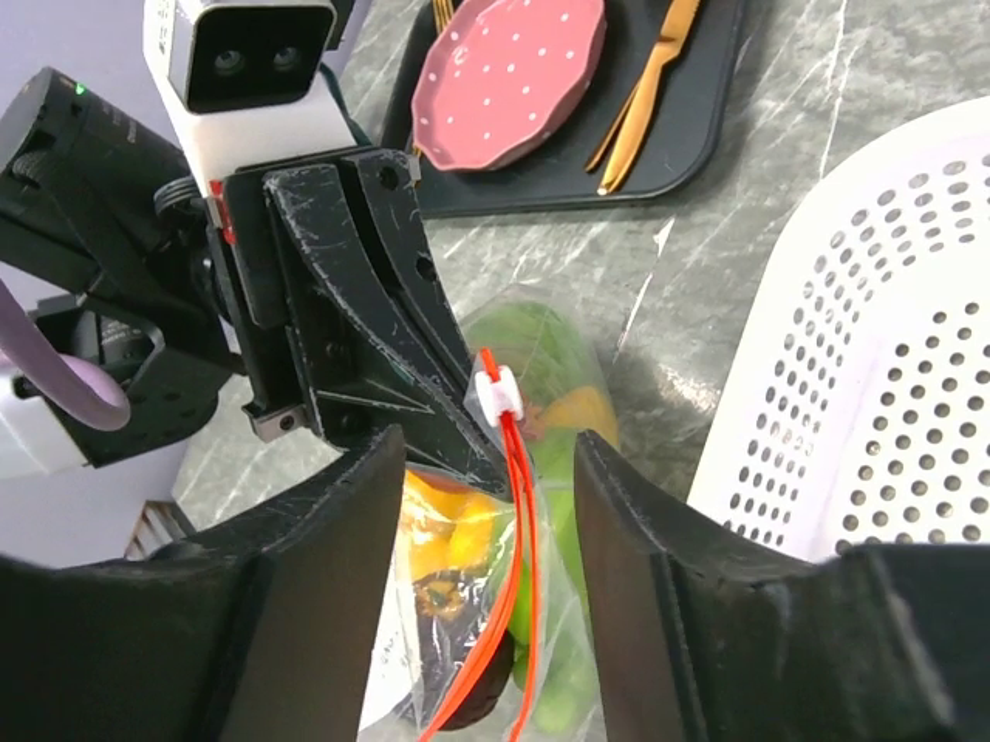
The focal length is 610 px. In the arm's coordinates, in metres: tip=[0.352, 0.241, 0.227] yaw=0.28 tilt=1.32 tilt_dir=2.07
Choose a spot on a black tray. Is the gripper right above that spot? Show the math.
Black tray: pixel (548, 178)
Where the gripper would land: (764, 522)
Offset right in the image ≈ -0.120 m
Offset up in the image ≈ 0.260 m
Image right, in the arm's axes = (cos(yaw), sin(yaw)) = (cos(0.28), sin(0.28)) = (0.961, 0.276)
Image up, in the arm's axes = (-sin(yaw), cos(yaw)) = (-0.276, 0.961)
Move = offset right * image right + offset up * image up = -0.120 * (0.961, 0.276) + 0.260 * (-0.276, 0.961) = (-0.187, 0.217) m
Goal = tip + move = (0.352, 0.241) + (-0.187, 0.217) = (0.165, 0.458) m
Length of the move = sqrt((-0.187)^2 + 0.217^2) = 0.286 m
Lined up (within 0.02 m)? 0.286 >= 0.02, so no
